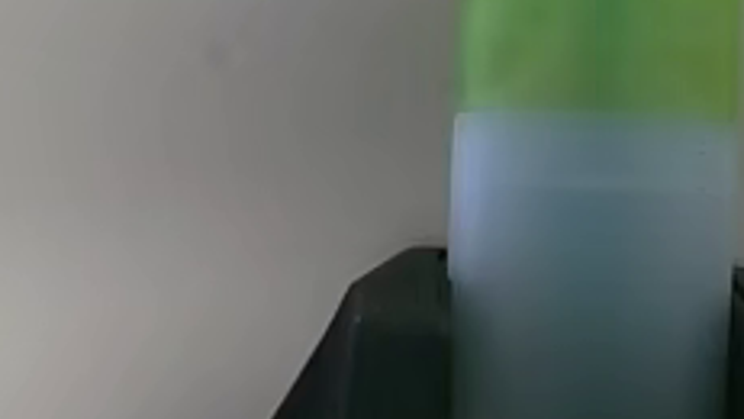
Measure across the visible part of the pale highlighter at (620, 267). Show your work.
Actual span ≈ 2.4 cm
Edge pixels: (447, 260), (734, 272)
Span in pixels = √((734 − 447)² + (272 − 260)²) = 287 px
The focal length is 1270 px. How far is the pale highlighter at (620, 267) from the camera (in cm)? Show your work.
Distance from the camera = focal length × actual span ÷ span in pixels = 1270 × 2.4 ÷ 287 = 10.6 cm
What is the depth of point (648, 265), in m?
0.106
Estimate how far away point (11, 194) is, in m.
0.122
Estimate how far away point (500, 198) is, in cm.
10.7
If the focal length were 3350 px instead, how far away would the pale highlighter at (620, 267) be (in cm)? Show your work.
Distance from the camera = focal length × actual span ÷ span in pixels = 3350 × 2.4 ÷ 287 = 28.0 cm
